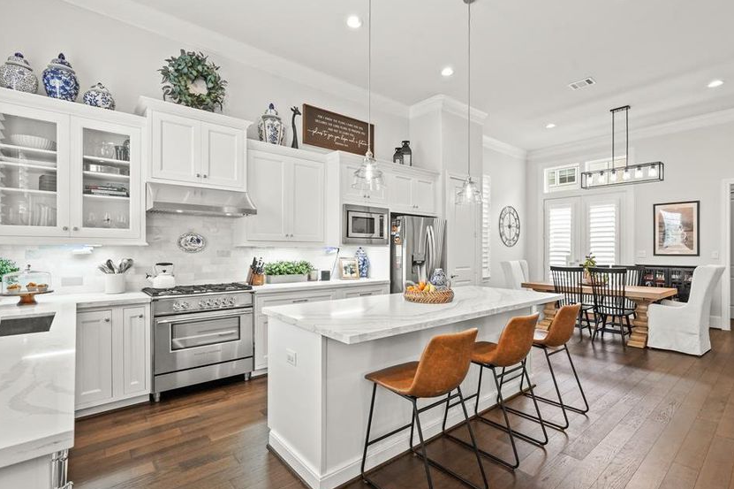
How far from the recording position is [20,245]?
3.00 meters

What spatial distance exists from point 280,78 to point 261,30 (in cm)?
69

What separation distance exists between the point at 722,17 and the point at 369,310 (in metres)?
4.25

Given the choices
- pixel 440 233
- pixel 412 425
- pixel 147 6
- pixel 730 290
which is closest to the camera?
pixel 412 425

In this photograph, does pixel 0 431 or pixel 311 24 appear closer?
pixel 0 431

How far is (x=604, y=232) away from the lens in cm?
699

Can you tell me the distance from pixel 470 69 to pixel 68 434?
4822 mm

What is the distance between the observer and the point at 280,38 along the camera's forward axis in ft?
13.0

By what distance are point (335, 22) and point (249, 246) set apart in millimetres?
2340

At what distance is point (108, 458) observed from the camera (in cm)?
235

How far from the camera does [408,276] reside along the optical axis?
4834 mm

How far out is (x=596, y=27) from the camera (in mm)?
3686

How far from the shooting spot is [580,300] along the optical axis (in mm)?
5329

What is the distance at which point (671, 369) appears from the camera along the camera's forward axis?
13.2 ft

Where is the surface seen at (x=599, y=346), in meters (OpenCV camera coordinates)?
(3.11, 1.36, 5.03)

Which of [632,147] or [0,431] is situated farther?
[632,147]

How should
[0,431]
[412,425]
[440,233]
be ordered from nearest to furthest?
[0,431] → [412,425] → [440,233]

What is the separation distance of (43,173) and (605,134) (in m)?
8.07

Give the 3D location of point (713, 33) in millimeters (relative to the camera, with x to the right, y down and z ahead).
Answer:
(3426, -2086, 3738)

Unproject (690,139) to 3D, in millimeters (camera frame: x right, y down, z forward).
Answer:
(5294, -1718, 6167)

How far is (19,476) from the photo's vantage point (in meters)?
0.81

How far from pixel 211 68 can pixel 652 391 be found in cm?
510
